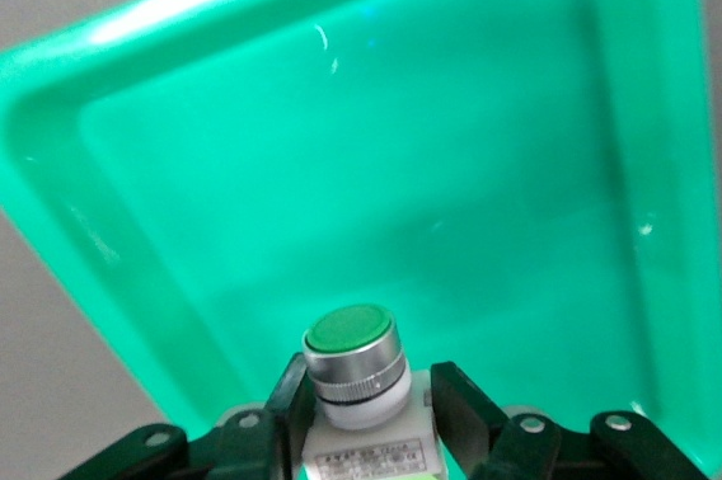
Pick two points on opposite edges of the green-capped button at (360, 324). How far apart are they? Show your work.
Physical size ~ 2.4 cm
Edges: (307, 342), (390, 314)
Apparent size = sqrt((390 - 307)**2 + (342 - 314)**2) = 88 px
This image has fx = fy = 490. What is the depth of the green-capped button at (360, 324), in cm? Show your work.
Depth = focal length * physical size / apparent size = 490 * 2.4 / 88 = 13.4 cm
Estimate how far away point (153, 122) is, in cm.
19.9
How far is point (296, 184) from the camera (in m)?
0.213
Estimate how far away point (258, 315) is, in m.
0.240
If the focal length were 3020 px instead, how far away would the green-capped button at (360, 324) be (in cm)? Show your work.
Depth = focal length * physical size / apparent size = 3020 * 2.4 / 88 = 82.4 cm
